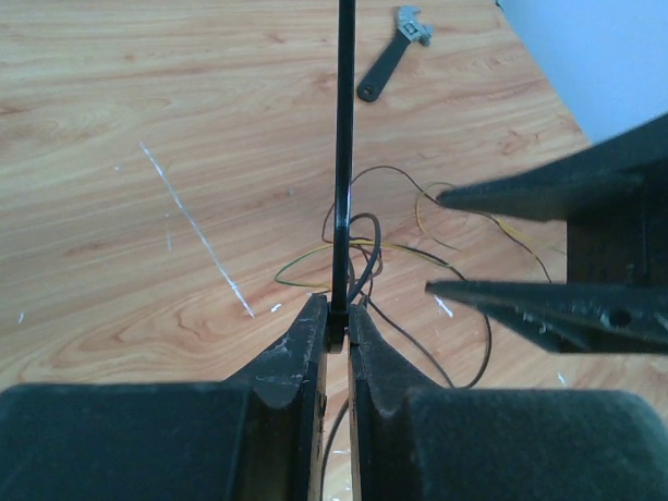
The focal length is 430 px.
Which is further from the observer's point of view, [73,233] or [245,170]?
[245,170]

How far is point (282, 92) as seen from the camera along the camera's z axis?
0.421 metres

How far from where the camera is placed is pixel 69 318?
10.90 inches

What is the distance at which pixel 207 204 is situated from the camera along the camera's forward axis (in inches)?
13.57

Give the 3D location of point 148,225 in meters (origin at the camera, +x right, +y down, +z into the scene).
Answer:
(-0.139, -0.018, 0.320)

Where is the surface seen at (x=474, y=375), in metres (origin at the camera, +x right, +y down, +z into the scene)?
(0.124, 0.110, 0.373)

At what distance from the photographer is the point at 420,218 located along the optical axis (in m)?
0.421

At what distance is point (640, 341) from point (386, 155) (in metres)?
0.310

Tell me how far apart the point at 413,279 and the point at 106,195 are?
0.262 m

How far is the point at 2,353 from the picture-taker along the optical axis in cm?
25.6

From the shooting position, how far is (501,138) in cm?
52.3

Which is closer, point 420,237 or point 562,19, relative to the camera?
point 420,237

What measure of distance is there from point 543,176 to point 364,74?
1.094ft

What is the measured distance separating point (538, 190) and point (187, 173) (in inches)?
10.49

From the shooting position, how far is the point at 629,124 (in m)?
0.612

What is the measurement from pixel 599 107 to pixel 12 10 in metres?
0.723

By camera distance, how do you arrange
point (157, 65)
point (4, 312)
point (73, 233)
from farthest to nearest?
point (157, 65) → point (73, 233) → point (4, 312)

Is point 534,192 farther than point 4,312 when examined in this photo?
No

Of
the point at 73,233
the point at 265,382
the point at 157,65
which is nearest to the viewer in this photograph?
the point at 265,382

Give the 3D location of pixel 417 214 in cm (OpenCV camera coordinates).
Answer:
(8.3, -3.6, 42.3)

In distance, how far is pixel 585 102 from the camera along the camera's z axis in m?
0.649

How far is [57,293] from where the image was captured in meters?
0.280

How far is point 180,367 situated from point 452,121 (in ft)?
1.303
